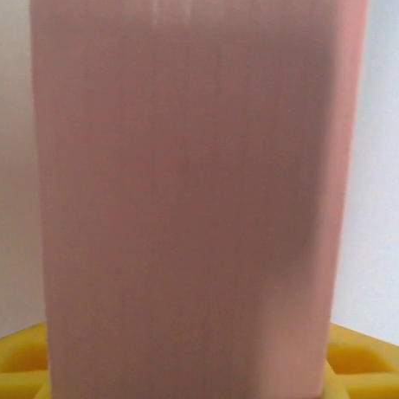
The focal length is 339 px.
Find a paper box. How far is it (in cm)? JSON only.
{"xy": [191, 200], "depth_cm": 4.7}
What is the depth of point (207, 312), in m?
0.050
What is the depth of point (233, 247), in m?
0.049
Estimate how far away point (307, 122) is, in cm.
4.5
